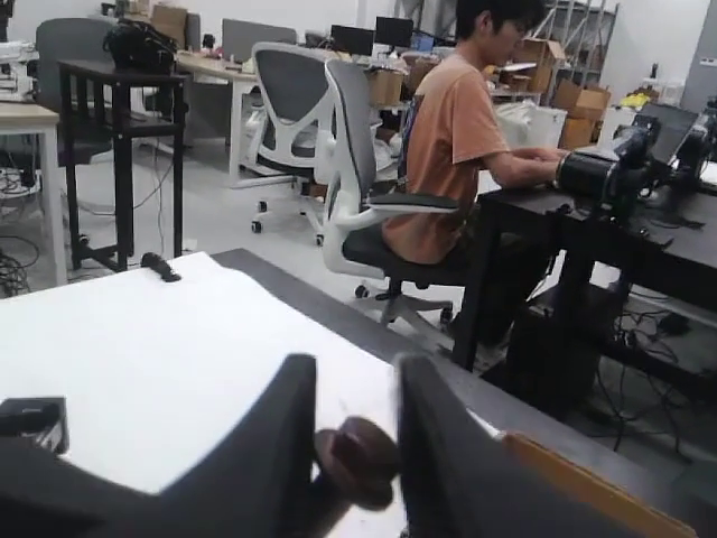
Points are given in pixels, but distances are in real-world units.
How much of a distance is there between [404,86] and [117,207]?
221.3cm

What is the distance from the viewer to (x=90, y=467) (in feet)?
1.41

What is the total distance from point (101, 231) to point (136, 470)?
2425 millimetres

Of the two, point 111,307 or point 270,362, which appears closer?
point 270,362

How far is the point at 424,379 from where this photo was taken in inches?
4.08

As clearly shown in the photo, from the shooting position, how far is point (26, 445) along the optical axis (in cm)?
14.0

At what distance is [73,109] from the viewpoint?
2093 millimetres

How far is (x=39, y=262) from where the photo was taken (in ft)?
7.29

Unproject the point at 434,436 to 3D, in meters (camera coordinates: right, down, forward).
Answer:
(0.011, 0.029, 0.085)

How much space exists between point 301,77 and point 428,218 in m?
1.31

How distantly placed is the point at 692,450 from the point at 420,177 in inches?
45.15

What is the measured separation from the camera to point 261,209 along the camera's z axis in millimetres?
3335

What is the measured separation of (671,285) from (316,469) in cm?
124.4

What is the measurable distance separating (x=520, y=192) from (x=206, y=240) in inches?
70.07

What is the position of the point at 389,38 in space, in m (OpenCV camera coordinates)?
(0.251, -1.767, 4.725)

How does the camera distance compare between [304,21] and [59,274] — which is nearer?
[59,274]

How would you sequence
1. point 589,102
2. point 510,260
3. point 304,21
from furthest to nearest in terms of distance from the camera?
1. point 589,102
2. point 304,21
3. point 510,260

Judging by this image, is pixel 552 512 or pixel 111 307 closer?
pixel 552 512

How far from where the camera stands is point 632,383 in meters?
1.97

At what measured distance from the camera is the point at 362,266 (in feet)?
5.92

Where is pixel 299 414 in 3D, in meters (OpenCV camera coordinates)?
(-0.010, 0.028, 0.091)

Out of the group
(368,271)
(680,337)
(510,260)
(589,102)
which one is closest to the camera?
(510,260)

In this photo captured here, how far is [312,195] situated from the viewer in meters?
3.46
